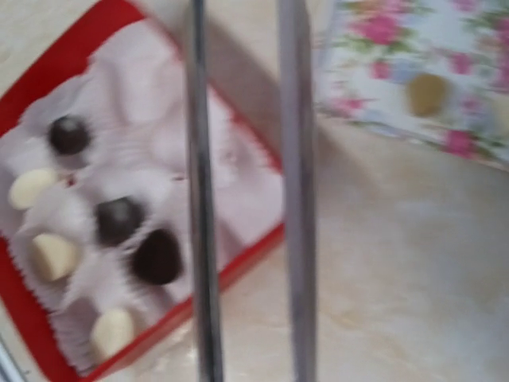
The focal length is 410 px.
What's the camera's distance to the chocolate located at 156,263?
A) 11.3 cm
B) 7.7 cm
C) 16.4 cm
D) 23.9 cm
D) 23.9 cm
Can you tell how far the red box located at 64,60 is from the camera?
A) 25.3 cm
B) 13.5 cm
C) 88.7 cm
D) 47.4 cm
A) 25.3 cm
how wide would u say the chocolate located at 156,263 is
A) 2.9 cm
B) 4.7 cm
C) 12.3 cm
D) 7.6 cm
A) 2.9 cm
